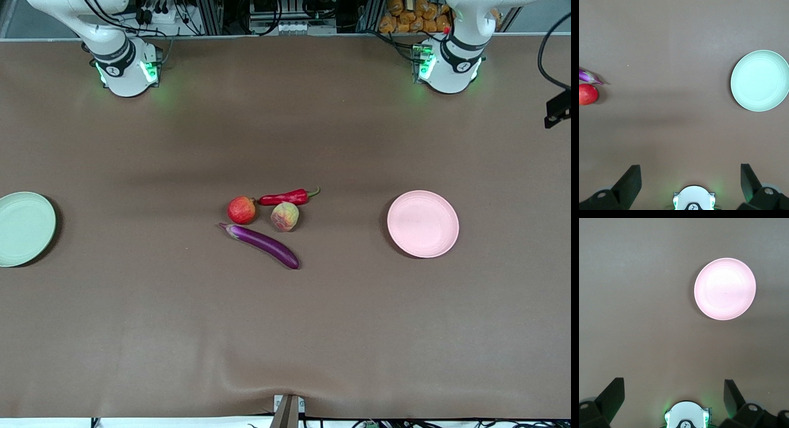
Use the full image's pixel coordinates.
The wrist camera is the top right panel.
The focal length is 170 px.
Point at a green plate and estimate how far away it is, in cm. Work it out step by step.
Pixel: (761, 81)
Edges: (746, 109), (775, 52)
Apparent span = √((775 - 746)² + (109 - 52)²) = 64 px
True span ≈ 22.7 cm
Distance = focal length × true span / apparent span = 170 × 22.7 / 64 = 60.3 cm
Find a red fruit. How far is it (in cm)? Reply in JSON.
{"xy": [585, 94], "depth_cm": 58.3}
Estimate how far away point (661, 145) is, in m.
0.700
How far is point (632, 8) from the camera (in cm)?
57.3
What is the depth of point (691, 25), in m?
0.589
